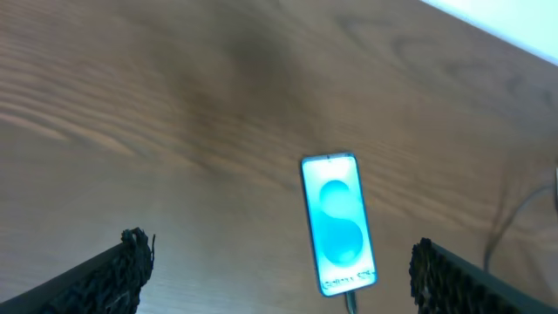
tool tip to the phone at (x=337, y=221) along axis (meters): 0.194
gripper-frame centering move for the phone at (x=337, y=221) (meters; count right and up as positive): (+0.066, -0.142)
